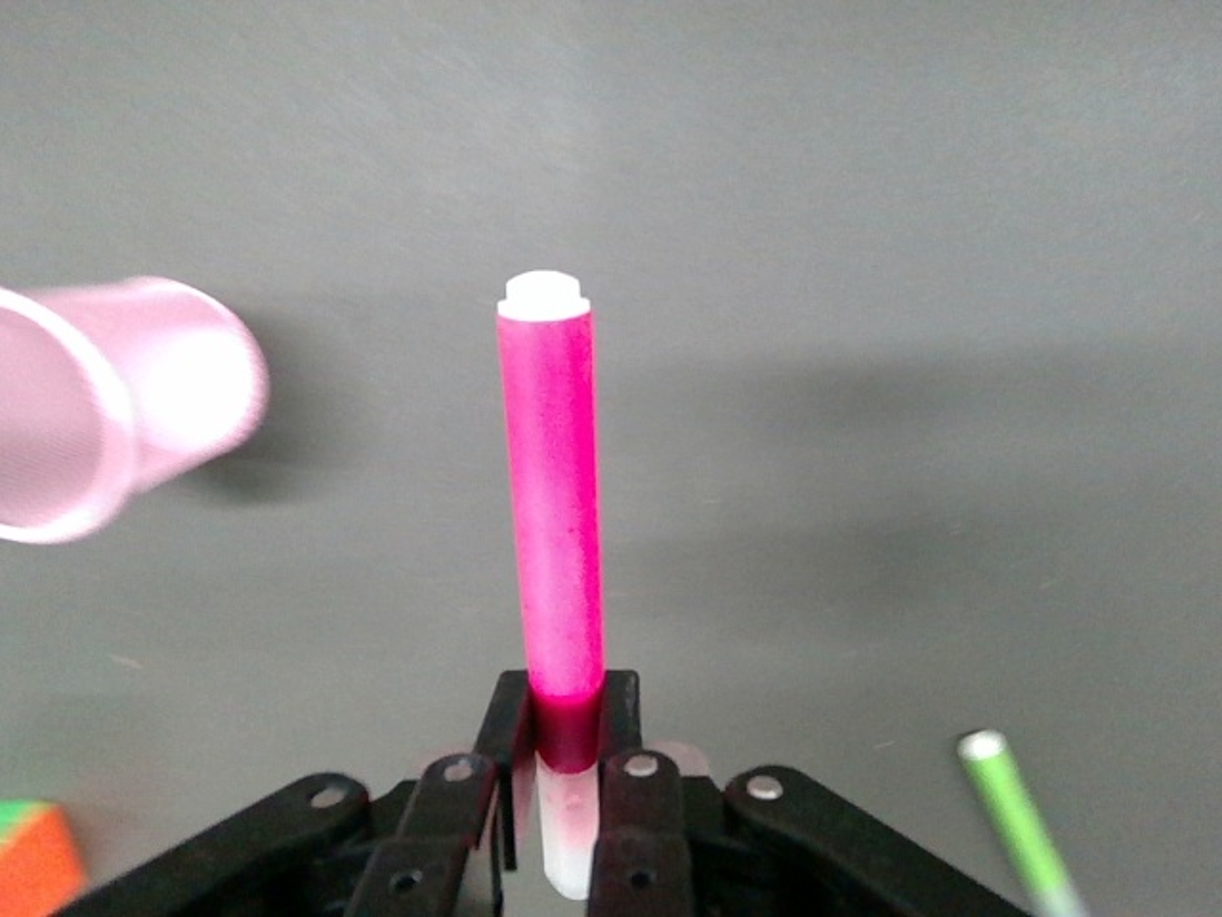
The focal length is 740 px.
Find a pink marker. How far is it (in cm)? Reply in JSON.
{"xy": [548, 509], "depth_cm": 12.2}
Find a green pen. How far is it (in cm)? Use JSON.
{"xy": [1011, 818], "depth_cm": 37.3}
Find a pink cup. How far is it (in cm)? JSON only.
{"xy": [119, 404], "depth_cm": 25.7}
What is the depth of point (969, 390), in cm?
32.2
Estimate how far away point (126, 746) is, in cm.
40.5
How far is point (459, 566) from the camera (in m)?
0.361
